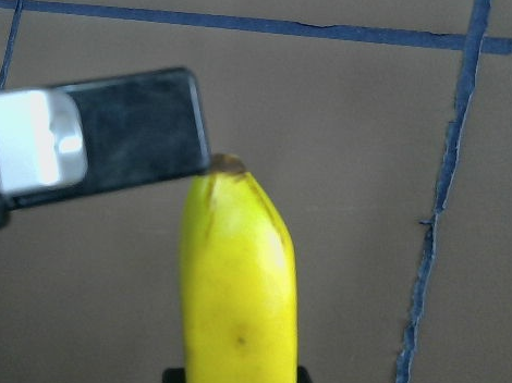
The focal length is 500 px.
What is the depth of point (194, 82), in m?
0.098
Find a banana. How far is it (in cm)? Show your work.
Position in the image: (239, 281)
Edges: (180, 280), (296, 280)
Size in pixels = 296 - 180 = 116 px
Real size ≈ 2.7 cm
Distance = focal length * real size / size in pixels = 500 * 2.7 / 116 = 11.6 cm
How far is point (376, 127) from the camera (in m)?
0.323
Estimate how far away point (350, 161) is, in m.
0.328
